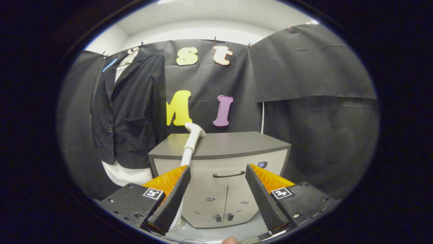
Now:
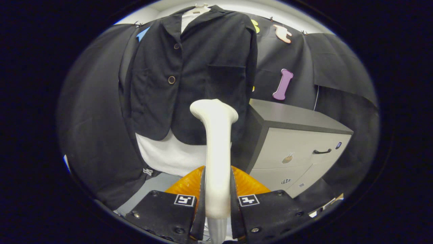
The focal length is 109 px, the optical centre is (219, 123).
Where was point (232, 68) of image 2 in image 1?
[136, 119]
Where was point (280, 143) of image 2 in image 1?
[167, 171]
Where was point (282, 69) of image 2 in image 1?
[218, 97]
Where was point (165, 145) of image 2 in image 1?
[116, 168]
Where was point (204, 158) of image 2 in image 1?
[136, 179]
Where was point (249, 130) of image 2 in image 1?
hidden
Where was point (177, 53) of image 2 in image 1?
[111, 111]
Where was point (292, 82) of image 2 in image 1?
[234, 106]
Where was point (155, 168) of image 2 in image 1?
[115, 183]
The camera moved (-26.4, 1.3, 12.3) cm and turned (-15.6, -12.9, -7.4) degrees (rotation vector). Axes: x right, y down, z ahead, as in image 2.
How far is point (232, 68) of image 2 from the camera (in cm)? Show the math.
In image 1: (136, 119)
Lens distortion: too large to triangulate
Depth ~ 24.8 cm
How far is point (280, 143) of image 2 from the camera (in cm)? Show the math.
In image 1: (167, 171)
Lens distortion: too large to triangulate
Depth ~ 23.9 cm
